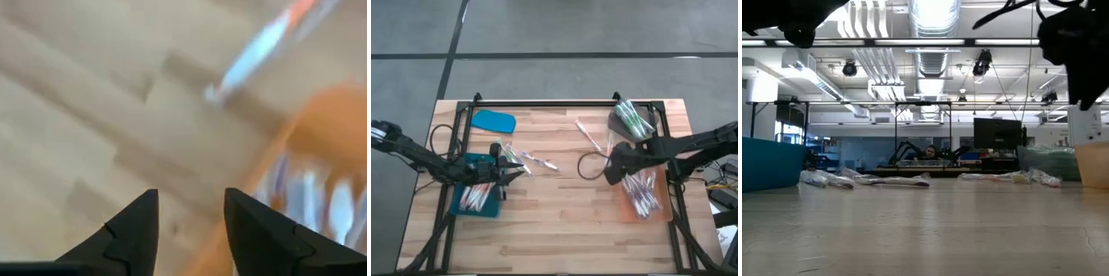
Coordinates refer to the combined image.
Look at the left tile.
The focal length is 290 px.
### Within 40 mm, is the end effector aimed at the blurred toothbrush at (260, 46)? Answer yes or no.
no

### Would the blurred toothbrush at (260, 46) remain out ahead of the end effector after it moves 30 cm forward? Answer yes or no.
no

